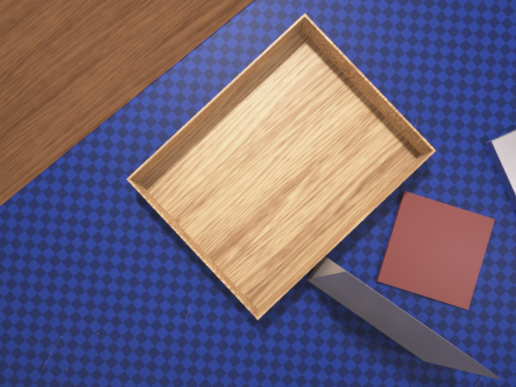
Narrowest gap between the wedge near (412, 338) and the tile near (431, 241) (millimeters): 10 mm
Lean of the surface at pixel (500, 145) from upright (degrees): 90°
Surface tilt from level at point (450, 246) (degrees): 0°
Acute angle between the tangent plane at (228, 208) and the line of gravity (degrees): 90°
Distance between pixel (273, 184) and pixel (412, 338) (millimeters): 211 mm
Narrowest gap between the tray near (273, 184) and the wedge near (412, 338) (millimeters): 5 mm
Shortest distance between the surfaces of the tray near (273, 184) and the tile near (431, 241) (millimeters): 15 mm
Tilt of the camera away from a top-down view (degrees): 2°
